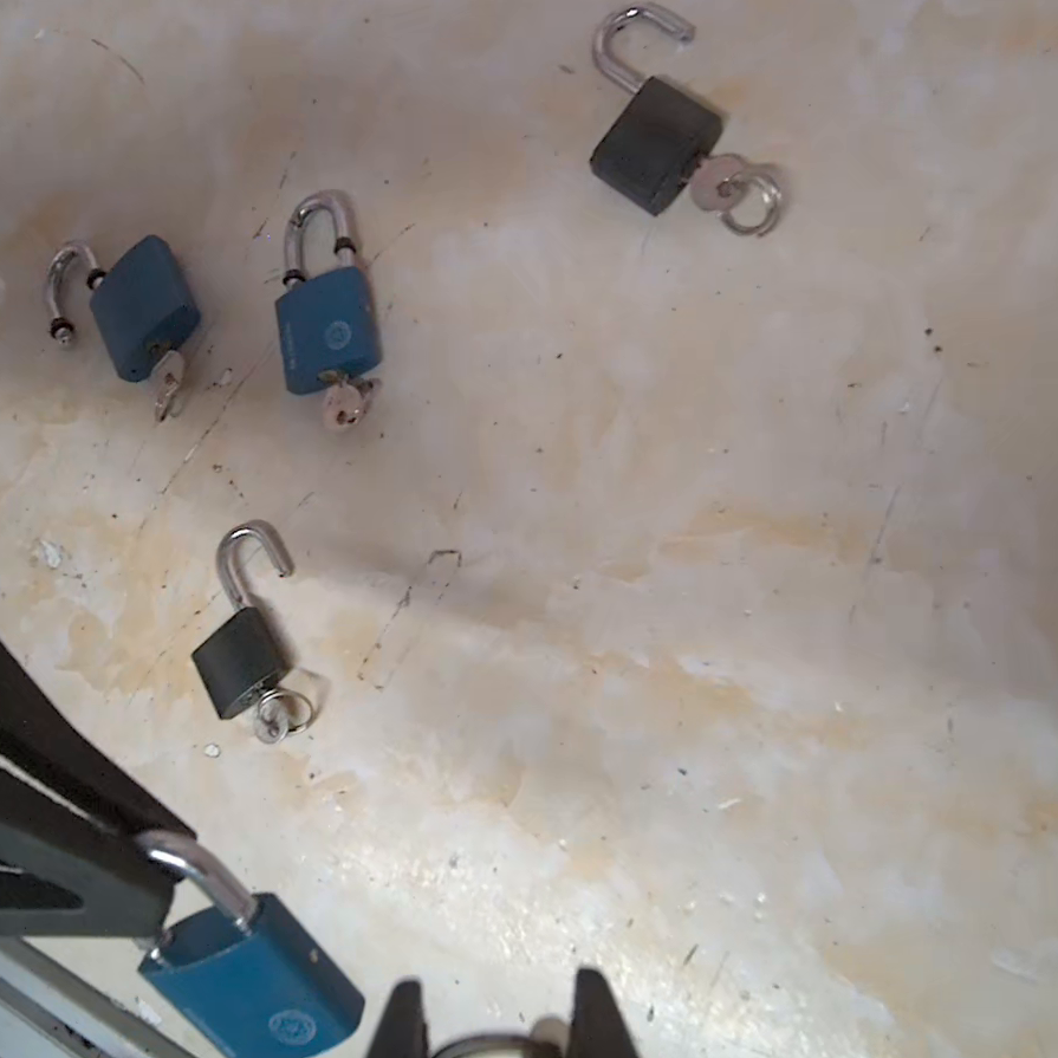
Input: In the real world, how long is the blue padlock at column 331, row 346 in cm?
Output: About 9.0cm, I think.
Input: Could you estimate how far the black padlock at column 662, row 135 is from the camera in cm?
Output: 24.7cm, roughly.
